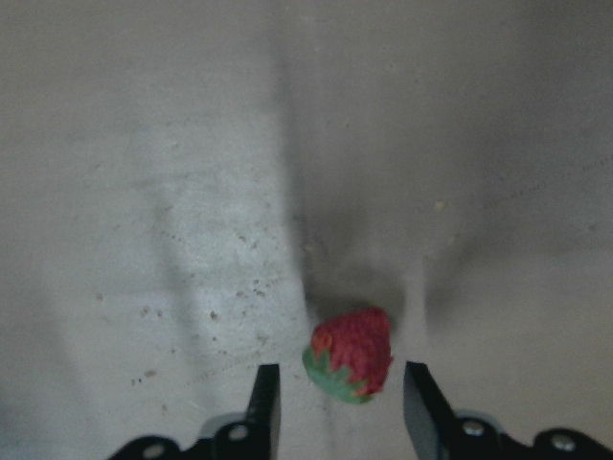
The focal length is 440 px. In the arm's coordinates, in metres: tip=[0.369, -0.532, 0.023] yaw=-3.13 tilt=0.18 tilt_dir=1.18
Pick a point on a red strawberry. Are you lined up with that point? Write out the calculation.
Red strawberry: pixel (348, 359)
Where the gripper would land: (342, 393)
Error right in the picture ≈ 0.002 m
Error up in the picture ≈ 0.013 m
Picture right, in the arm's axes = (cos(yaw), sin(yaw)) = (cos(-3.13), sin(-3.13)) = (-1.000, -0.012)
Picture up, in the arm's axes = (-sin(yaw), cos(yaw)) = (0.012, -1.000)
Move = error right × picture right + error up × picture up = 0.002 × (-1.000, -0.012) + 0.013 × (0.012, -1.000) = (-0.002, -0.013) m
Target = tip + move = (0.369, -0.532) + (-0.002, -0.013) = (0.367, -0.545) m
Length of the move = √((-0.002)² + (-0.013)²) = 0.013 m
Lined up (within 0.02 m)? 0.013 < 0.02, so yes
